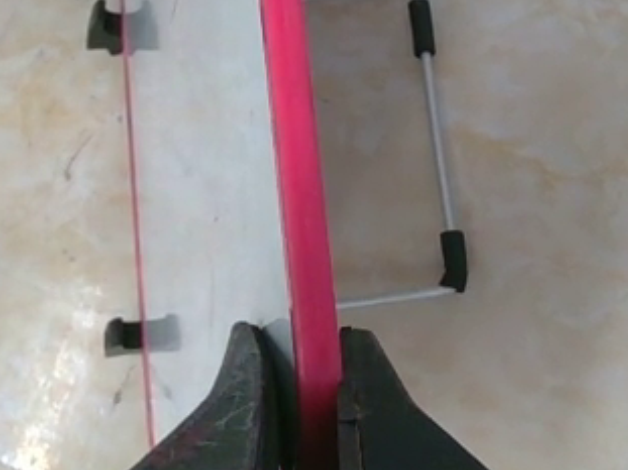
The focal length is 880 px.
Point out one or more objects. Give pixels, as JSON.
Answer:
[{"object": "wire stand", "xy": [423, 29]}]

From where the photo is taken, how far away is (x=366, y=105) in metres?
0.410

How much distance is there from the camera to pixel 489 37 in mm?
397

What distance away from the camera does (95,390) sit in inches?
17.05

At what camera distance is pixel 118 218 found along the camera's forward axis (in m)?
0.445

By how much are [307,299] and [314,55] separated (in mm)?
320

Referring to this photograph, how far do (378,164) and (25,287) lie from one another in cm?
19.5

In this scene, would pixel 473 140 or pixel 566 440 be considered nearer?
pixel 566 440

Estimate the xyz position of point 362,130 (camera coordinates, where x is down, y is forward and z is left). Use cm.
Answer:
(-4.9, 40.9, -2.3)

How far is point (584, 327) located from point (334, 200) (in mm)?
126

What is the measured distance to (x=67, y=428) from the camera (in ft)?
1.425

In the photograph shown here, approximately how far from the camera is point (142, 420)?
422 mm

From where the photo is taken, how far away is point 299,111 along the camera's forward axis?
0.119 meters

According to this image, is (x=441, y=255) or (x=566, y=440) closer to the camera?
(x=566, y=440)

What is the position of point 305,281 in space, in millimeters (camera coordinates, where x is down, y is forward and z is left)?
(6, 117, 1)

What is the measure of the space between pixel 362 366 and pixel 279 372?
0.012 meters

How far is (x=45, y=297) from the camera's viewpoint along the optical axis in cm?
45.1

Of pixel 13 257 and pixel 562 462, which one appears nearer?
pixel 562 462
